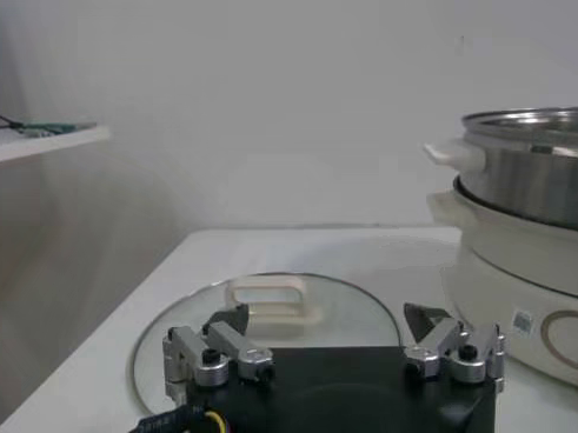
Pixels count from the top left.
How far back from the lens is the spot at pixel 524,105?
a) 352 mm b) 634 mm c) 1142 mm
b
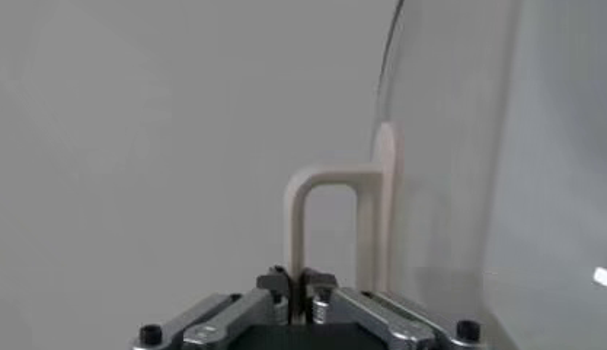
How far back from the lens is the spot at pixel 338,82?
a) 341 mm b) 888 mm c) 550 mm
c
